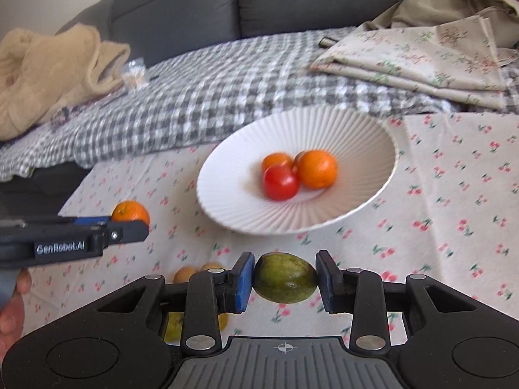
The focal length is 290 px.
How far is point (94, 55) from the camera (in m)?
0.854
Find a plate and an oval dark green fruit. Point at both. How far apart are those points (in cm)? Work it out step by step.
Plate: pixel (239, 206), depth ≈ 29.3 cm
Oval dark green fruit: pixel (285, 283), depth ≈ 12.1 cm
Offset across the image ≈ 5.3 cm
Depth offset = 29.3 − 12.1 = 17.2 cm
Distance = √(offset across the image² + depth offset²) = √(5.3² + 17.2²) = 18.0 cm
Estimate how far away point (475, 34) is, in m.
0.378
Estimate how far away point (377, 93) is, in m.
0.389
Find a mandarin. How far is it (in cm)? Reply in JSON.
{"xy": [130, 211], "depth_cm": 22.2}
